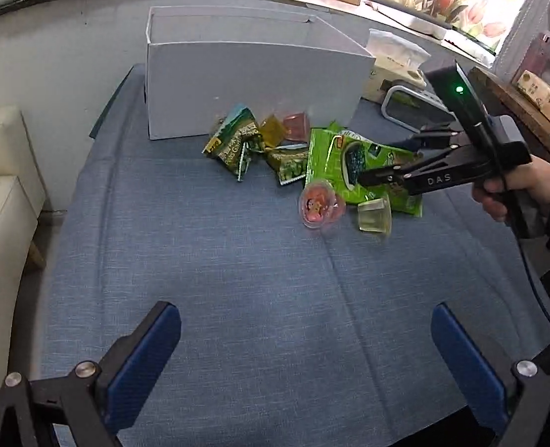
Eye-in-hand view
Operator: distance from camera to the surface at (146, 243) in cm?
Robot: 24.9
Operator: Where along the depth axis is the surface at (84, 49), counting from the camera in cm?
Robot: 49.6
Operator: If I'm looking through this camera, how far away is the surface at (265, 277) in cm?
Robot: 25.3
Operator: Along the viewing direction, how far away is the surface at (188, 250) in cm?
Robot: 25.4
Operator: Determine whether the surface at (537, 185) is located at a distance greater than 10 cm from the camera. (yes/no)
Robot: yes
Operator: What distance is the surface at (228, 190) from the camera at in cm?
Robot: 30.6
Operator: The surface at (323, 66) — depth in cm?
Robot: 33.4
